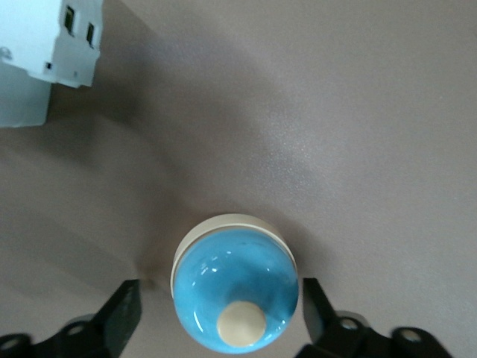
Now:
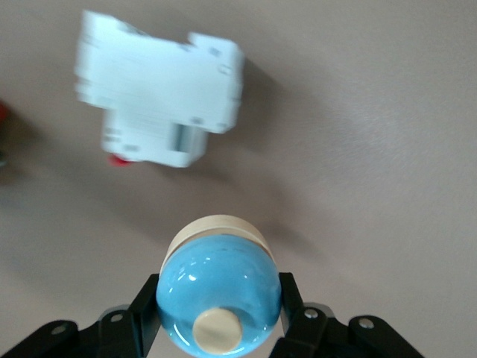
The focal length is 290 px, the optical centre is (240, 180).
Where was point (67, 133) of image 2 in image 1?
out of view
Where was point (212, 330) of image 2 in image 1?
moved
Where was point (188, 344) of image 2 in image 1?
moved
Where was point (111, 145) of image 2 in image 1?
out of view
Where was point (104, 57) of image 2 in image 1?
out of view
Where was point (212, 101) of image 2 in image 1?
[31, 25]
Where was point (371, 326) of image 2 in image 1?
on the gripper
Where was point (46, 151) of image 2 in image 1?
out of view
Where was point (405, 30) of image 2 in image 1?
out of view
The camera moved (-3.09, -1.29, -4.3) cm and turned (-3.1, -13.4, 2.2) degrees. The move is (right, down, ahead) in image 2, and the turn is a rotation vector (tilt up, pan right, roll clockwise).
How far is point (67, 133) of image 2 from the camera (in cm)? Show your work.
Same point in image 1: out of view, so can't triangulate
Depth ≈ 19.2 cm
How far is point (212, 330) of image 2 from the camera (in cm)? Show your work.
Same point in image 1: it moved, so can't triangulate
Depth ≈ 11.4 cm
